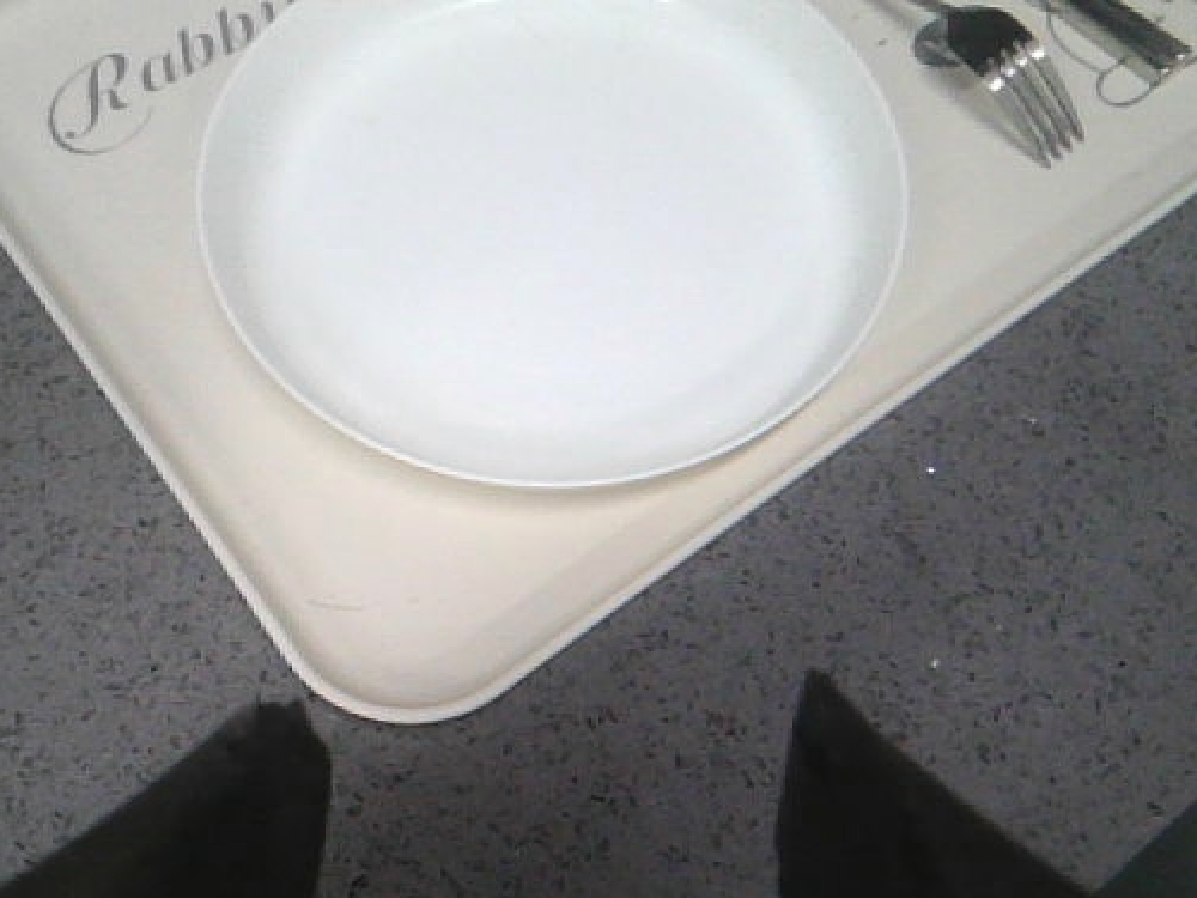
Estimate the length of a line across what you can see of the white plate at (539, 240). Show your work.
Real size ≈ 18.0 cm
Opposite edges: (204, 243), (901, 243)
Apparent size = 901 - 204 = 697 px
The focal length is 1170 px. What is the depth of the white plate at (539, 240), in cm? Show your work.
Distance from the camera = focal length * real size / apparent size = 1170 * 18.0 / 697 = 30.2 cm
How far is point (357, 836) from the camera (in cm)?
26.0
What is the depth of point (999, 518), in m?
0.291
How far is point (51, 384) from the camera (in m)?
0.307
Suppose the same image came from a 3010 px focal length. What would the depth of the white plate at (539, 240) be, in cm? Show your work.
Distance from the camera = focal length * real size / apparent size = 3010 * 18.0 / 697 = 77.7 cm
